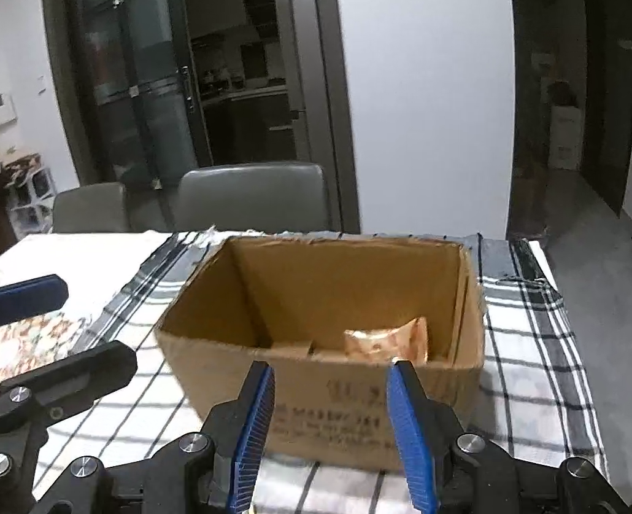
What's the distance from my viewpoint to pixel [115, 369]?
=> Roughly 115 millimeters from the viewpoint.
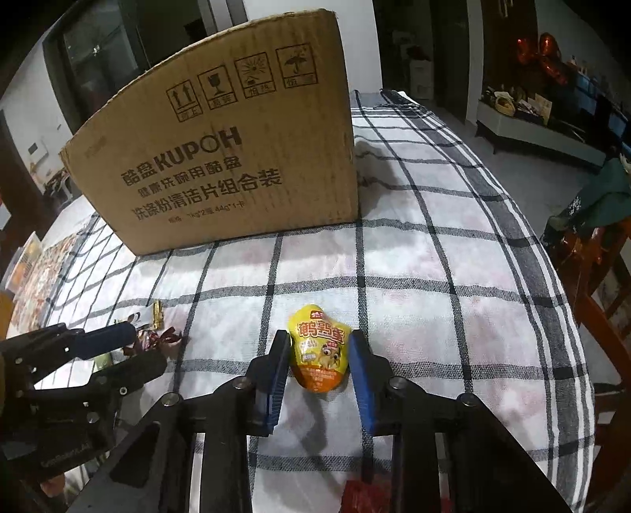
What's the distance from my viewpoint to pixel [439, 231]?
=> Roughly 166 millimeters from the viewpoint.
